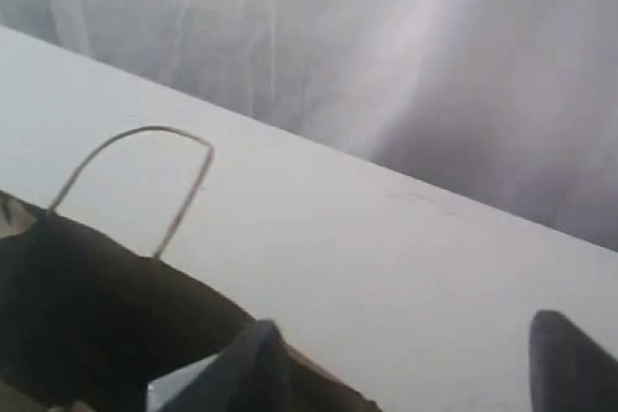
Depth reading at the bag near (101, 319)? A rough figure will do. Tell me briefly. Approximately 14 in.
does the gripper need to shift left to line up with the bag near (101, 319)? Yes.
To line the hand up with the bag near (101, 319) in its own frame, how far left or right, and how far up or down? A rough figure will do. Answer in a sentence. The gripper should go 7 in to the left and 4 in down.
